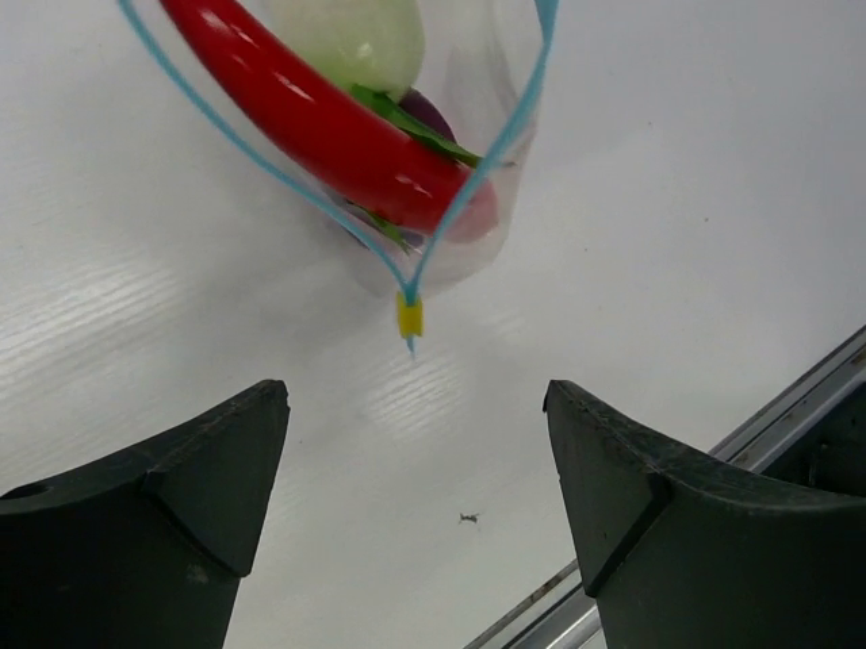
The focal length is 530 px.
Can you confirm the jaws are lined up with the bag located at (494, 81) to within 3 cm?
no
Is the metal rail located at (758, 446) or the zipper located at (476, 187) nearer my end effector?
the zipper
left or right of the jaws: the chili located at (318, 125)
left
